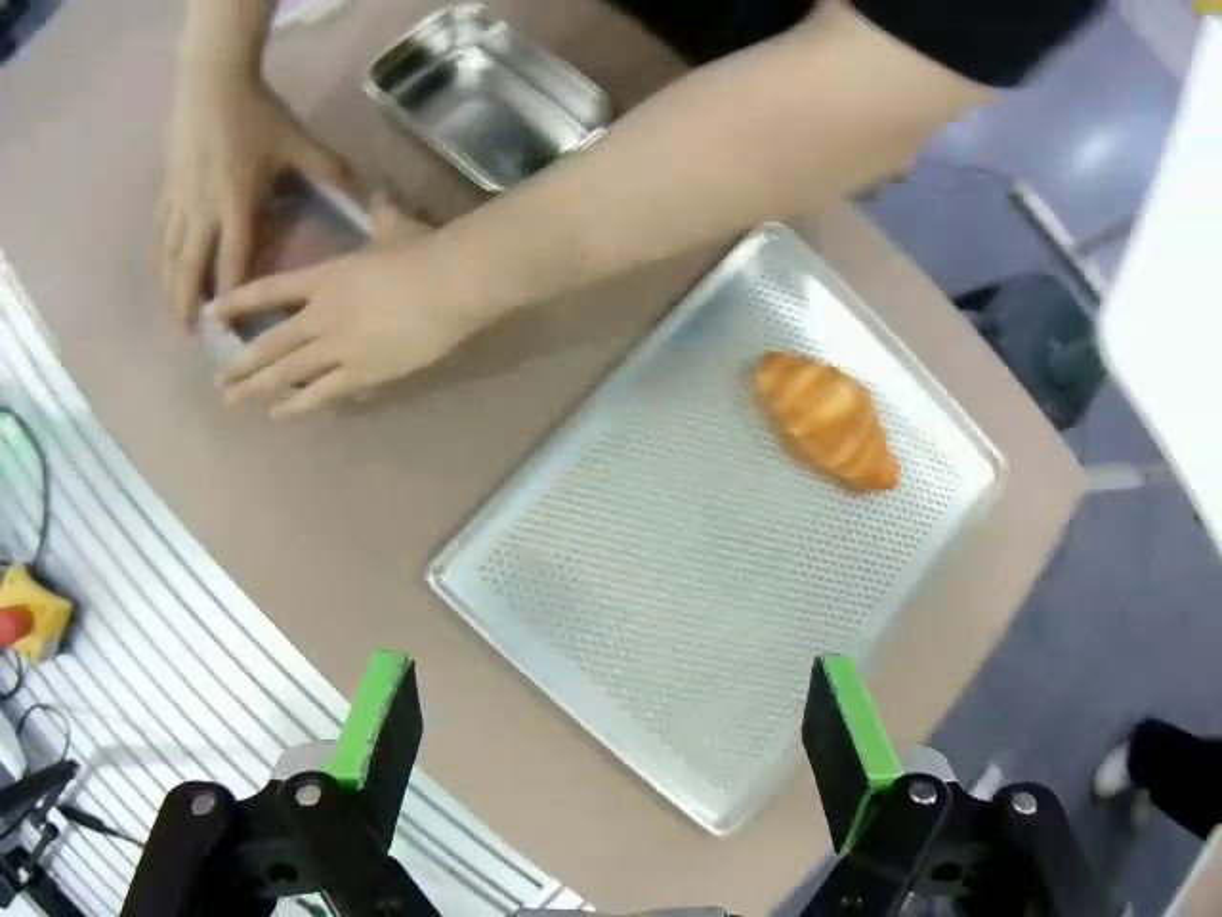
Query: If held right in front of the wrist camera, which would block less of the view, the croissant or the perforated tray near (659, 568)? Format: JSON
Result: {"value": "the croissant"}
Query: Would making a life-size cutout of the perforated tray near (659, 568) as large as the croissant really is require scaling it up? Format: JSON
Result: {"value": "no"}
